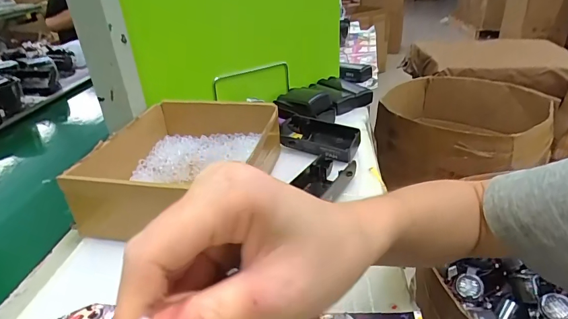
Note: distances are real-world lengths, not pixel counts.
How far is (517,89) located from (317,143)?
112.5 cm

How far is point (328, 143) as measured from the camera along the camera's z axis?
1.679 feet

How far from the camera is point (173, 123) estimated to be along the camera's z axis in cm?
55.3

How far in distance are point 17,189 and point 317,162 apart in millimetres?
609

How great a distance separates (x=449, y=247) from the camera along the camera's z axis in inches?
10.98

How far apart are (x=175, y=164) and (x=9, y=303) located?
0.224 metres

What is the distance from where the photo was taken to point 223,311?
0.119 m

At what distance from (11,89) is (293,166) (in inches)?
22.98

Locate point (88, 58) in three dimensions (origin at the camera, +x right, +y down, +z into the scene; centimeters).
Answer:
(-23.2, -12.0, 45.3)

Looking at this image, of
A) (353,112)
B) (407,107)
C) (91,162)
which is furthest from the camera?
(407,107)

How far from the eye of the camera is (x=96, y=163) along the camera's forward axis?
1.345ft

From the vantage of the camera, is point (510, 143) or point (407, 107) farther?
point (407, 107)

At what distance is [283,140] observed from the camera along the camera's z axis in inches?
20.51

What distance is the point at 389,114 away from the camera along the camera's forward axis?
1.148m

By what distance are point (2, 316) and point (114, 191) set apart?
135 mm

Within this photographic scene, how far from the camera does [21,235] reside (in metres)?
0.745

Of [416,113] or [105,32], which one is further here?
[416,113]

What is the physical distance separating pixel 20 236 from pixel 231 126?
52.3cm

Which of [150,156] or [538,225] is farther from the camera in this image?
[150,156]

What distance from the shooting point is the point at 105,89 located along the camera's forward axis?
1.525 feet

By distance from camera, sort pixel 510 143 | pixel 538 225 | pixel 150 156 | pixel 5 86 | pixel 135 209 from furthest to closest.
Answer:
pixel 510 143
pixel 5 86
pixel 150 156
pixel 135 209
pixel 538 225

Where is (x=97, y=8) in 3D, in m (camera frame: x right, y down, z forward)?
(-0.205, -0.166, 0.419)

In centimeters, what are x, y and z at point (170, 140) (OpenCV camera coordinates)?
(-15.7, -2.7, 52.8)
